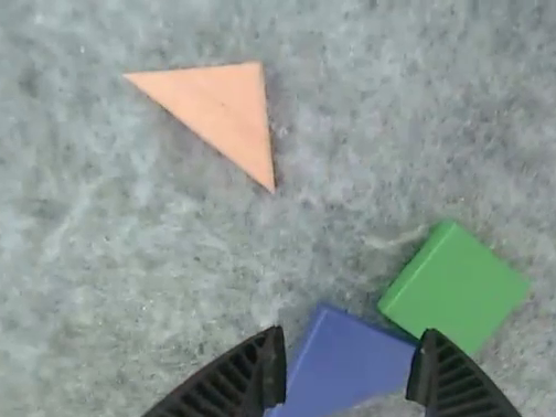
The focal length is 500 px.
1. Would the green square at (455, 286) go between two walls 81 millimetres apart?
yes
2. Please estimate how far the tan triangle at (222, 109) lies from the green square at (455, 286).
86 millimetres
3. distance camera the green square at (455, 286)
155 millimetres
